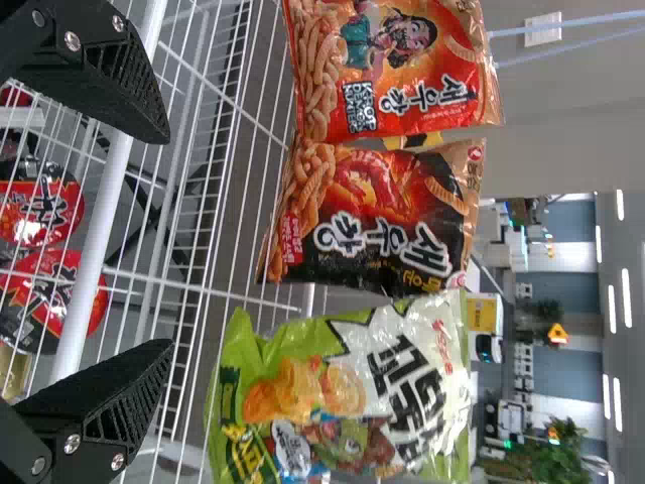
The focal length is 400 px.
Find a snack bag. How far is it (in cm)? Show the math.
Position in the image: (386, 68)
Endpoints: (295, 73), (488, 52)
Size in pixels = √((488 − 295)² + (73 − 52)²) = 194 px
Real size ≈ 19.6 cm
Distance from the camera = focal length × real size / size in pixels = 400 × 19.6 / 194 = 40.4 cm
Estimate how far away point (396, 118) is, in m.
0.421
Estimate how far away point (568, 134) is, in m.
1.475
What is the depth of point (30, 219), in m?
0.602
